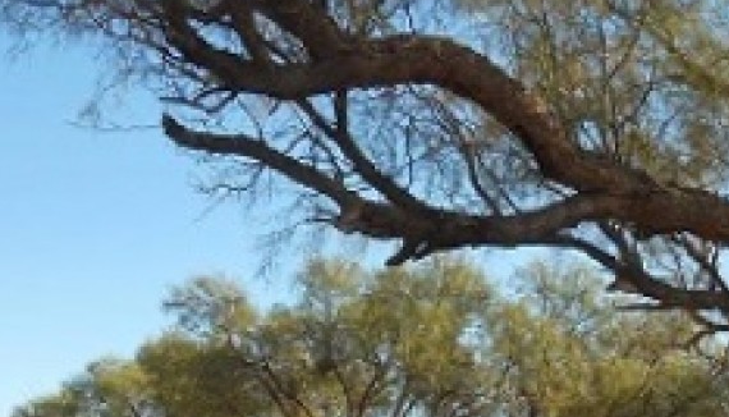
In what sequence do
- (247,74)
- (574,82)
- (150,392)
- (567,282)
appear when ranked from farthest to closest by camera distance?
(150,392) > (567,282) > (574,82) > (247,74)

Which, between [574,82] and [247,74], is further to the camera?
[574,82]

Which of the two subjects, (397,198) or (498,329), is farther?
(498,329)

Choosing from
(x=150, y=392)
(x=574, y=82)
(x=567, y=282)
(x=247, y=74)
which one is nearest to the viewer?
(x=247, y=74)

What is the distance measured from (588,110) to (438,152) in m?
0.92

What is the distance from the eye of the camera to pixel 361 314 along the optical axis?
142 feet

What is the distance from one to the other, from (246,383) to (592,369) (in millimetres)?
11639

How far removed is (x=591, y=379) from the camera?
140 feet

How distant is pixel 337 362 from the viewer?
44931mm

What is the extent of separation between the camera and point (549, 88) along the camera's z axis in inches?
320

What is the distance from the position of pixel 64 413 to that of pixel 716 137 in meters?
53.6

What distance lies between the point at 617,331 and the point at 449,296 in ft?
16.2

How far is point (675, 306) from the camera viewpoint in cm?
813

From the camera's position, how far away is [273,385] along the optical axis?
155 feet

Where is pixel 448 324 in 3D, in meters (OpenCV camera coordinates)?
(2.43, 3.36, 42.31)

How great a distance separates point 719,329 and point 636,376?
33.9 metres

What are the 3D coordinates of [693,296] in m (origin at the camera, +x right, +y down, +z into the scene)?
(1.80, 0.48, 7.97)

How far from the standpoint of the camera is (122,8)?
24.1 feet

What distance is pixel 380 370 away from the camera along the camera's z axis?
1730 inches

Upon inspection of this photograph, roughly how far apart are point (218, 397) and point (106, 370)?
13.5 m

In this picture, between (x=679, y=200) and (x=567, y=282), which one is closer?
(x=679, y=200)

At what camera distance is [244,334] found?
4732 centimetres

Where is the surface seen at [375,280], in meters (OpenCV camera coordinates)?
(0.32, 2.15, 43.39)
